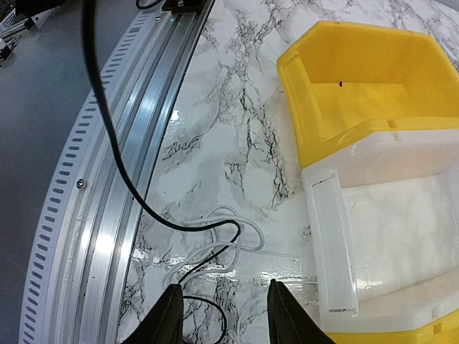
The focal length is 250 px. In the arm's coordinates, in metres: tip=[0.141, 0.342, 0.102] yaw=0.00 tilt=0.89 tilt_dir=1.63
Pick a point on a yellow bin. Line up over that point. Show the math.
Yellow bin: at (357, 80)
Spot straight below the gripper: (234, 286)
Gap right in the picture ≈ 0.146 m
Gap up in the picture ≈ 0.198 m
Picture right, in the arm's axes = (cos(yaw), sin(yaw)) = (cos(0.00), sin(0.00)) = (1.000, 0.000)
Picture up, in the arm's axes = (-sin(yaw), cos(yaw)) = (0.000, 1.000)
Move = gap right × picture right + gap up × picture up = 0.146 × (1.000, 0.000) + 0.198 × (0.000, 1.000) = (0.146, 0.198) m
Goal = tip + move = (0.141, 0.342) + (0.146, 0.198) = (0.287, 0.540) m
Length of the move = √(0.146² + 0.198²) = 0.246 m
Lined up already (within 0.02 m)? 0.246 ≥ 0.02, so no
